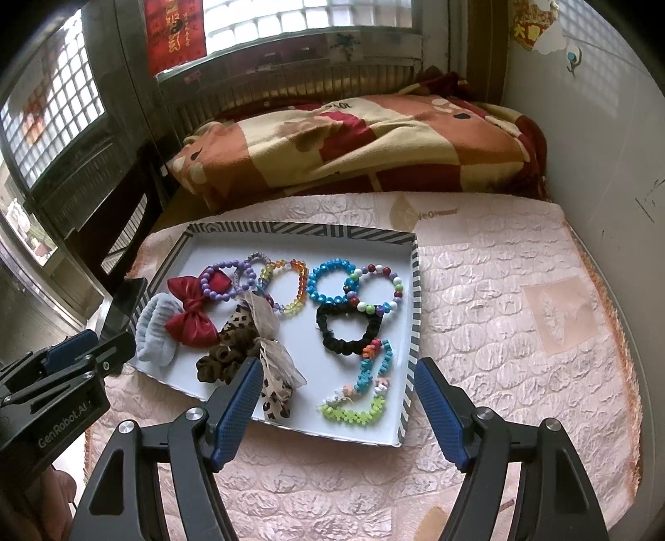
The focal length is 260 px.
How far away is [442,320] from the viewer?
0.26 metres

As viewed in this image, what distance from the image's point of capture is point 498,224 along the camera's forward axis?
1.048 ft

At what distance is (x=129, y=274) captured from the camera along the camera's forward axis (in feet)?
1.10

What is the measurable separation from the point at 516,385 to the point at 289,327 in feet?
0.82

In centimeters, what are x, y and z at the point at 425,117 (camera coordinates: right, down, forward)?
(14.2, -27.8, 31.5)

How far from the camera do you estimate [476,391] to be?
209 millimetres

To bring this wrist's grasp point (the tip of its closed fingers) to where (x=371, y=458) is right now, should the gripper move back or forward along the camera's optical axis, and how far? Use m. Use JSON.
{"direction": "forward", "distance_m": 0.058}

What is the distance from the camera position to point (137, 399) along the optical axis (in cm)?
22.2

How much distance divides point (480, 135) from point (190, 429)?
1.446ft

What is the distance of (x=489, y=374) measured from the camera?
0.707ft

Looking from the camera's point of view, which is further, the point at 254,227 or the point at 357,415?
the point at 254,227

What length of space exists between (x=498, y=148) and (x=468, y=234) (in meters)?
0.15

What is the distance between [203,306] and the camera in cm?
28.5

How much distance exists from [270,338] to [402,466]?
0.17 m

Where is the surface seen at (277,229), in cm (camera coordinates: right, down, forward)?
(-7.4, -8.2, 31.6)

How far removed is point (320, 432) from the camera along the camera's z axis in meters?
0.20

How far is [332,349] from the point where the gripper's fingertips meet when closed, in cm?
11.0

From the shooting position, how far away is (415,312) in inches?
9.14

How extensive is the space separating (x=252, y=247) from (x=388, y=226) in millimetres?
187

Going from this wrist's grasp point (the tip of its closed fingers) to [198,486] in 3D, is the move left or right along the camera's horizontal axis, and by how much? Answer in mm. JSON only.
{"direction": "left", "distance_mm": 36}

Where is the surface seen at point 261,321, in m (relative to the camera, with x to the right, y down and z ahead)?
(-0.071, 0.026, 0.238)

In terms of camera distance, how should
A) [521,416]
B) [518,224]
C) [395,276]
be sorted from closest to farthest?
1. [521,416]
2. [395,276]
3. [518,224]

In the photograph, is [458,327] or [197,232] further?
[197,232]

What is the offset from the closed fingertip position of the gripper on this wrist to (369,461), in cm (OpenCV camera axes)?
(2.8, 10.8, 5.6)

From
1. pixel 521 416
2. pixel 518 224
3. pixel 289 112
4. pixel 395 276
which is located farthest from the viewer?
pixel 289 112

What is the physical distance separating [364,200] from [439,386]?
0.30m

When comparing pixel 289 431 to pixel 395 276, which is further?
pixel 395 276
